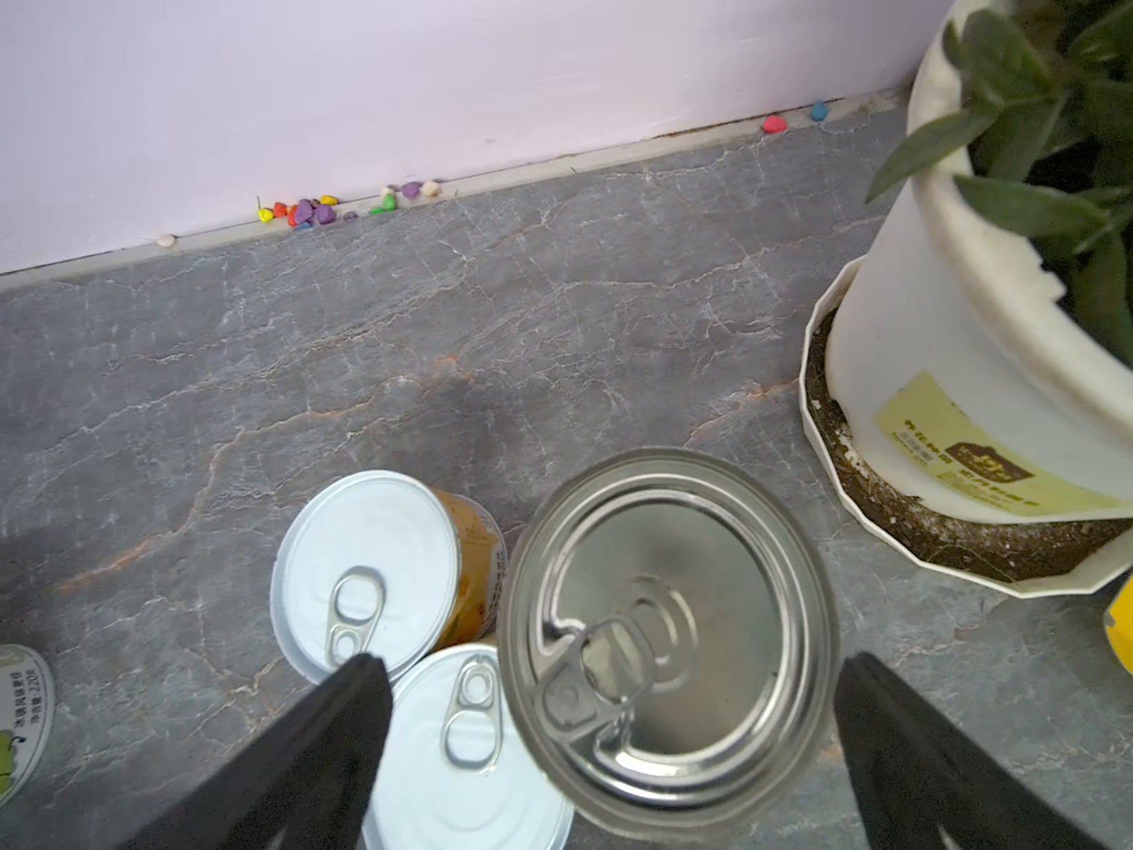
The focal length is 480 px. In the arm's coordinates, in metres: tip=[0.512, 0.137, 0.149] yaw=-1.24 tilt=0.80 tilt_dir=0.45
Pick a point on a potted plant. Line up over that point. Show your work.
Potted plant: at (1054, 352)
Where the gripper would land: (622, 664)
Error right in the picture ≈ 0.090 m
Error up in the picture ≈ 0.060 m
Picture right, in the arm's axes = (cos(yaw), sin(yaw)) = (cos(-1.24), sin(-1.24)) = (0.325, -0.946)
Picture up, in the arm's axes = (-sin(yaw), cos(yaw)) = (0.946, 0.325)
Move = error right · picture right + error up · picture up = 0.090 · (0.325, -0.946) + 0.060 · (0.946, 0.325) = (0.086, -0.066) m
New position = tip + move = (0.512, 0.137) + (0.086, -0.066) = (0.598, 0.071) m
Length of the move = √(0.086² + (-0.066)²) = 0.108 m
Already lined up (within 0.02 m)? 0.108 ≥ 0.02, so no
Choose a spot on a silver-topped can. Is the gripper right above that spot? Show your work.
Silver-topped can: at (672, 632)
Where the gripper would land: (622, 664)
Error right in the picture ≈ 0.012 m
Error up in the picture ≈ 0.007 m
Picture right, in the arm's axes = (cos(yaw), sin(yaw)) = (cos(-1.24), sin(-1.24)) = (0.325, -0.946)
Picture up, in the arm's axes = (-sin(yaw), cos(yaw)) = (0.946, 0.325)
Move = error right · picture right + error up · picture up = 0.012 · (0.325, -0.946) + 0.007 · (0.946, 0.325) = (0.011, -0.009) m
New position = tip + move = (0.512, 0.137) + (0.011, -0.009) = (0.523, 0.128) m
Length of the move = √(0.011² + (-0.009)²) = 0.014 m
Lined up (within 0.02 m)? 0.014 < 0.02, so yes
